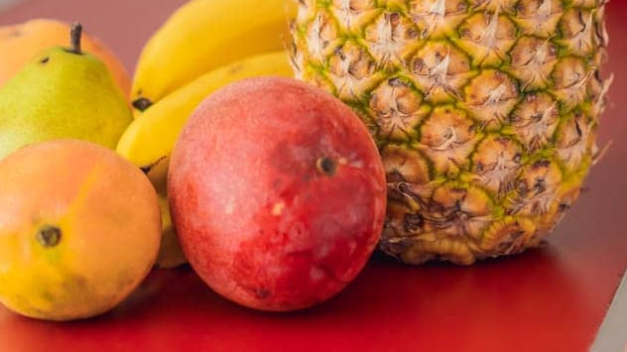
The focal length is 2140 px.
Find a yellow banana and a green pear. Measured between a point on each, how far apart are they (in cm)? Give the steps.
Yellow banana: at (182, 105), depth: about 85.1 cm
Green pear: at (47, 109), depth: about 82.1 cm
Gap in the image plane: about 4.6 cm
Depth gap = 85.1 - 82.1 = 3.0 cm
Total distance = sqrt(gap in the image plane^2 + depth gap^2) = sqrt(4.6^2 + 3.0^2) = 5.5 cm
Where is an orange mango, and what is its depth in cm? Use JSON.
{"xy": [63, 229], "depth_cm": 75.1}
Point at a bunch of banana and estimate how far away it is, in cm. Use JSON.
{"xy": [202, 69], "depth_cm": 93.5}
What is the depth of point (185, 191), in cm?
77.1
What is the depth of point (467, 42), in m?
0.792
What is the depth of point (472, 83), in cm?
79.6
